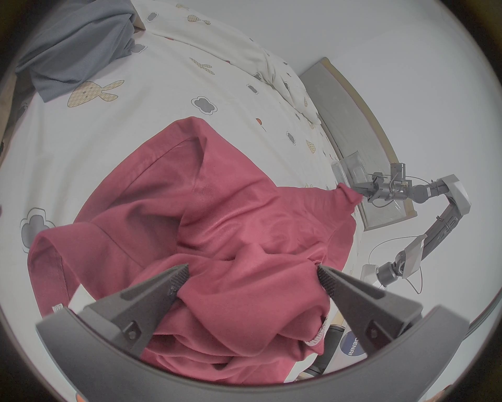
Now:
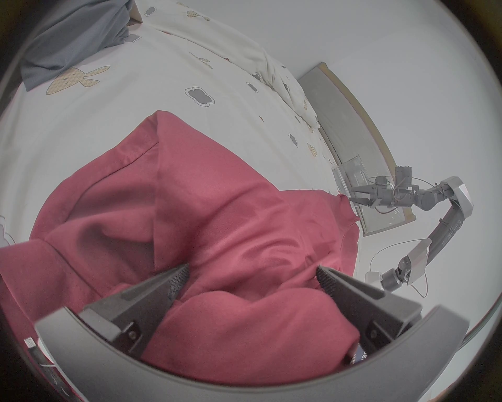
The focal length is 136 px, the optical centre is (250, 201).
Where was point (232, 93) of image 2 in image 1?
[232, 98]
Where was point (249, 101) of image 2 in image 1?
[248, 104]
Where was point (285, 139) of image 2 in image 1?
[283, 138]
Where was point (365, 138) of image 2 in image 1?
[367, 134]
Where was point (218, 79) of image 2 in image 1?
[220, 85]
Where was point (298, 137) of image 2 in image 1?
[297, 135]
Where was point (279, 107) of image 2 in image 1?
[279, 106]
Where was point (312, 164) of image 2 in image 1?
[310, 161]
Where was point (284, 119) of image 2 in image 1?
[283, 119]
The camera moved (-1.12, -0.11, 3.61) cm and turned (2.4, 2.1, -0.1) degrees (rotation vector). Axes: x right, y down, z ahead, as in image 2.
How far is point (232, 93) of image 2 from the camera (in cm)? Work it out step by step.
Same point in image 1: (232, 98)
Lens distortion: too large to triangulate
Depth ≈ 22.0 cm
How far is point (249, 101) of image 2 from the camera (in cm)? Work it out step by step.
Same point in image 1: (248, 104)
Lens distortion: too large to triangulate
Depth ≈ 26.2 cm
